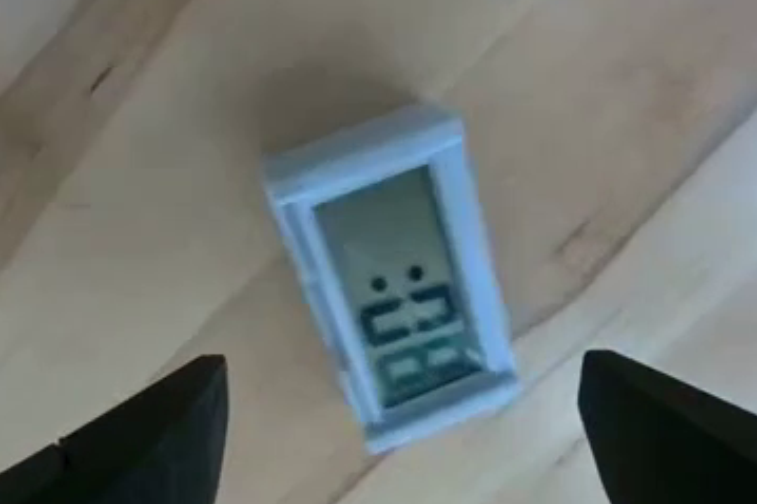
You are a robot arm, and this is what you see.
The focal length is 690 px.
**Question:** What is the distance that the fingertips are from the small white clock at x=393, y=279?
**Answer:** About 1.0 in

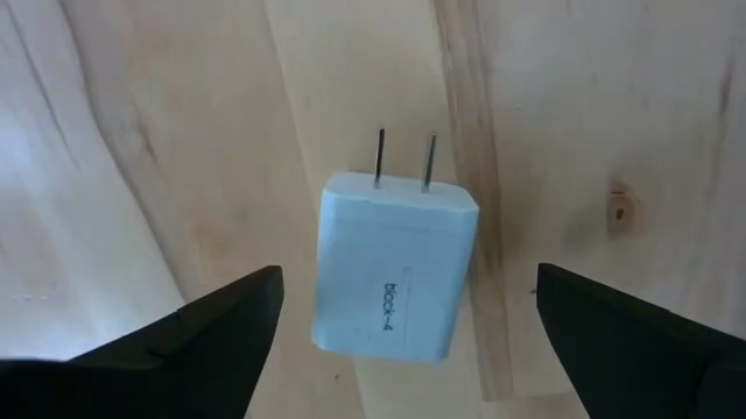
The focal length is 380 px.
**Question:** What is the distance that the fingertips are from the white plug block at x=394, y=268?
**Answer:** About 0.8 in

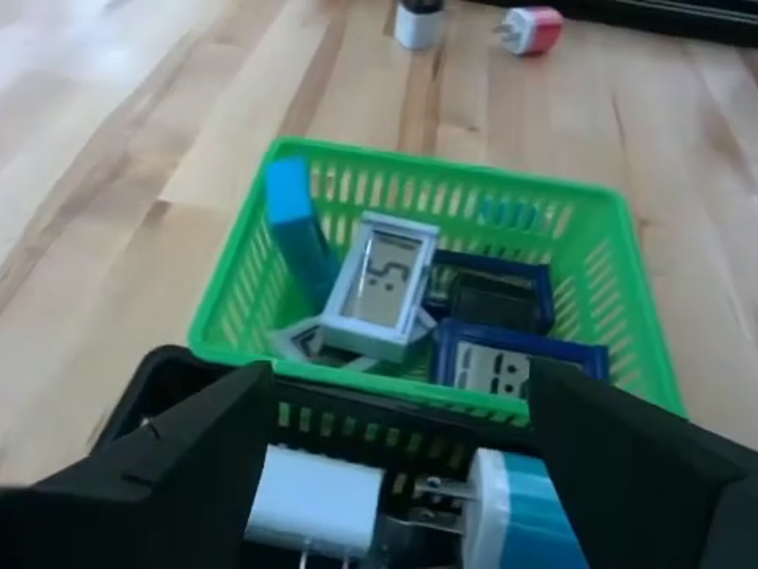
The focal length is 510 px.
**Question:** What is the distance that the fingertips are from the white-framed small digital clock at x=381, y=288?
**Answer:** About 3.8 in

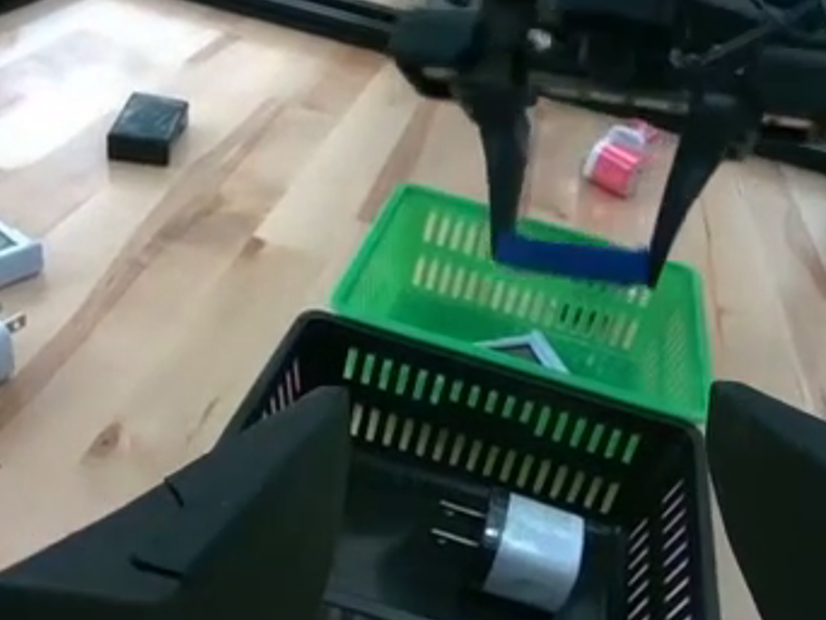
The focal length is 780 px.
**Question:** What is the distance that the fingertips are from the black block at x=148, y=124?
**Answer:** About 16.2 in

